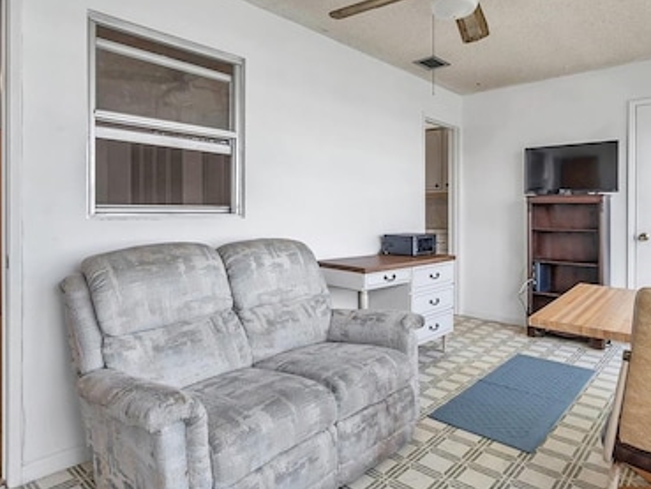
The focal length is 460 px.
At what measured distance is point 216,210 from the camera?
2.83 meters

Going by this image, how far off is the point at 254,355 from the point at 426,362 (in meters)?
1.87

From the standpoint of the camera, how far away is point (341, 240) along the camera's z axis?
3.75 metres

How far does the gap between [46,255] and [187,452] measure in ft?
3.95

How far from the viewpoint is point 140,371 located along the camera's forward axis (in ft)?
6.10

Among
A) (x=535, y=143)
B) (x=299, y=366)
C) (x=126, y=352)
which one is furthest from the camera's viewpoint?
(x=535, y=143)

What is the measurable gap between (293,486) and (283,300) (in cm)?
100

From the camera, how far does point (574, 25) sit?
3.41 metres

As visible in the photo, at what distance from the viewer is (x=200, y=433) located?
1.47 meters

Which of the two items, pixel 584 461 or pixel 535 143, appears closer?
pixel 584 461

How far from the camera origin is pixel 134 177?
2.44m

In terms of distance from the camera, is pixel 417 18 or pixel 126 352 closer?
pixel 126 352

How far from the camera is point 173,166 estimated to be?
8.61ft

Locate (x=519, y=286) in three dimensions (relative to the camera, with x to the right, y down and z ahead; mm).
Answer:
(1995, 420, 5032)

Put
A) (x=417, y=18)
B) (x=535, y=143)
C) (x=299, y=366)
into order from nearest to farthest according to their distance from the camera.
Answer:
(x=299, y=366)
(x=417, y=18)
(x=535, y=143)

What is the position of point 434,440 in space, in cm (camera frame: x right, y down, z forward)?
(55, 101, 253)

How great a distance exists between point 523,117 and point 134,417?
4.79 metres

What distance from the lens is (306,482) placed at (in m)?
1.80

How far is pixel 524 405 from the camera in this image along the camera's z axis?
2996 mm

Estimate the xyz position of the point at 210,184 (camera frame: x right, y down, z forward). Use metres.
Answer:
(-0.73, -0.38, 2.82)

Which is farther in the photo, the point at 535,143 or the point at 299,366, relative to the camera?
the point at 535,143

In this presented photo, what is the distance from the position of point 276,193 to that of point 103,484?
1.94m

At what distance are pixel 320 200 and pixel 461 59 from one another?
6.25ft
